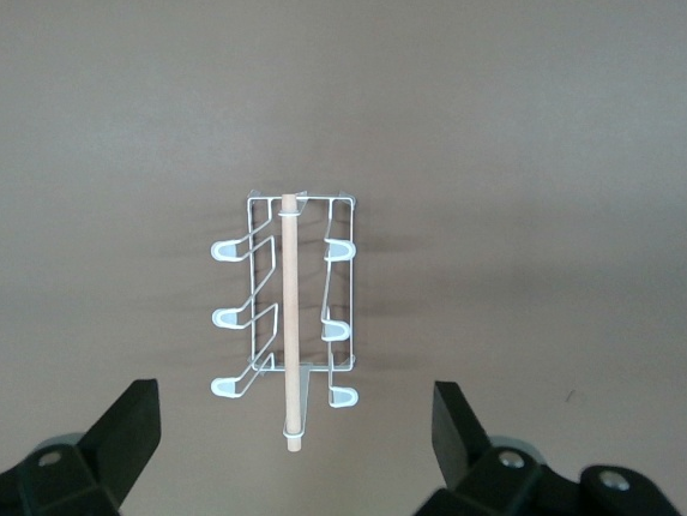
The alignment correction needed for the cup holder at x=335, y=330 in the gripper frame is 1.9 cm right and 5.6 cm down.
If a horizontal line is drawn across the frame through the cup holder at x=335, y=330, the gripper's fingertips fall below it.
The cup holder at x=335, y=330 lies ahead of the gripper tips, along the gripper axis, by 27.9 cm.
